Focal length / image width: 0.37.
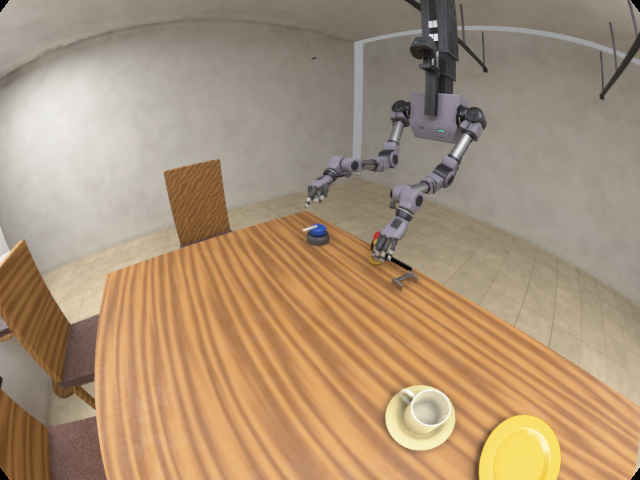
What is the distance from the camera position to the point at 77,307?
1459 mm

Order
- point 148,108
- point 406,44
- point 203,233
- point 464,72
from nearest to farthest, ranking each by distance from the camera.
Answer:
point 203,233 → point 148,108 → point 464,72 → point 406,44

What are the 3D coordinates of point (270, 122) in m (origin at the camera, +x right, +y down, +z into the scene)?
(-0.798, -1.895, 3.440)

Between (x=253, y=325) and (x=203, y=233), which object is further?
(x=203, y=233)

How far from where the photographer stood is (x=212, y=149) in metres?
3.07

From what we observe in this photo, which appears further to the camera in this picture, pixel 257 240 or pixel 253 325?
pixel 257 240

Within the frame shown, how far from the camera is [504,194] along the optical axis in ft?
9.31

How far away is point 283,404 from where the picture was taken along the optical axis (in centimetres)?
44.2

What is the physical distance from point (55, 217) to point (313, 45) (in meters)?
4.96

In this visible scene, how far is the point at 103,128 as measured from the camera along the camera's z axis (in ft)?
6.30

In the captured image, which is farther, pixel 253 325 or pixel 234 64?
pixel 234 64

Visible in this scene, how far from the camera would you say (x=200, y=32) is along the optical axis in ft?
6.93

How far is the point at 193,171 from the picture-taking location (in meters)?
1.51

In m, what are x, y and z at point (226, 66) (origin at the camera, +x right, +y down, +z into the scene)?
(-1.361, -2.526, 2.609)

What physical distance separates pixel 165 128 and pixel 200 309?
3053 mm

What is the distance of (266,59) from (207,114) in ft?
4.24

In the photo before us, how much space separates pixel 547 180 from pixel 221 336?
13.191 ft

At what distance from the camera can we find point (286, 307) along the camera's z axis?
0.73 metres

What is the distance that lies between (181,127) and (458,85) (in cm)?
427.0

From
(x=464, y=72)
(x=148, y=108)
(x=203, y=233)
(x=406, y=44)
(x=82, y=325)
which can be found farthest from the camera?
(x=406, y=44)

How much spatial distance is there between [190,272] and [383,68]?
4911mm

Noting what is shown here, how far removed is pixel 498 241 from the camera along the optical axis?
8.843 ft

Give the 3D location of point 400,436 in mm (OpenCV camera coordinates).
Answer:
(168, 409, 353)
